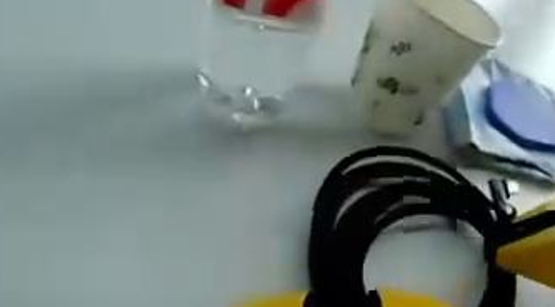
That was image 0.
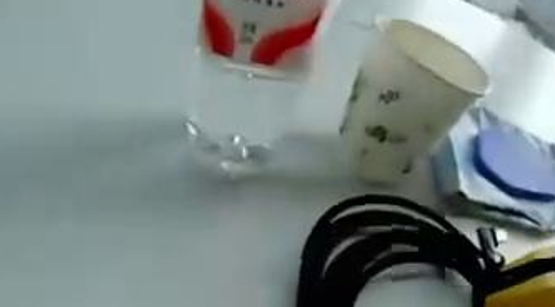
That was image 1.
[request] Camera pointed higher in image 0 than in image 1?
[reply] No
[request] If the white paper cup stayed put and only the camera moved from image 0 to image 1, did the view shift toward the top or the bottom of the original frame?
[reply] The top
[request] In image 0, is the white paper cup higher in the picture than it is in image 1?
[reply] Yes
